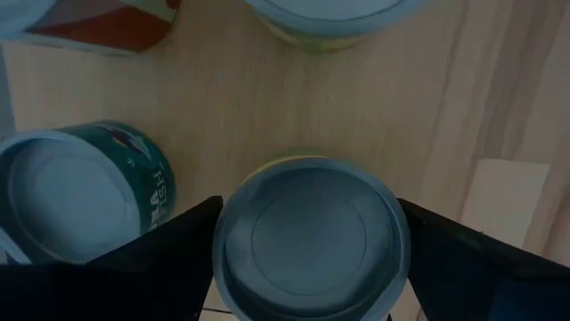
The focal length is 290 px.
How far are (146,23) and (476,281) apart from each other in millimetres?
146

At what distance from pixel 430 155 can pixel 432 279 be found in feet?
0.36

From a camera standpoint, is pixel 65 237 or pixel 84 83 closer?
pixel 65 237

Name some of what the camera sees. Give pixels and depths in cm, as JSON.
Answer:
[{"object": "can", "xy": [310, 236], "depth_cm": 9.9}]

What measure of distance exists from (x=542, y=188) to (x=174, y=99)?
231 mm

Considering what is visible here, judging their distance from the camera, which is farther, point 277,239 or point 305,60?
point 305,60

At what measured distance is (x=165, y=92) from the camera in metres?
0.17

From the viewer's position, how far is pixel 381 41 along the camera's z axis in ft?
0.52

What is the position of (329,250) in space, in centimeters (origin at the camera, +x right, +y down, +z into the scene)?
(1.5, 3.0, 9.9)

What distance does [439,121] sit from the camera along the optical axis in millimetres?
168

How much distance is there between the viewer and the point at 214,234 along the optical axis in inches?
3.55

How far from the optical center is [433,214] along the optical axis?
3.56 inches

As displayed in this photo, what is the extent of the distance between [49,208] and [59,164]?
2.4 centimetres

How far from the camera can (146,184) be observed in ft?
0.40

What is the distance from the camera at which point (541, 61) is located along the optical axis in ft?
0.51

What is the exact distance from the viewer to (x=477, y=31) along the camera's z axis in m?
0.15

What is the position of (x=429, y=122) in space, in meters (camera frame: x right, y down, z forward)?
(0.084, -0.024, 0.169)

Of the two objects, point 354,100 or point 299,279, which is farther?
point 354,100
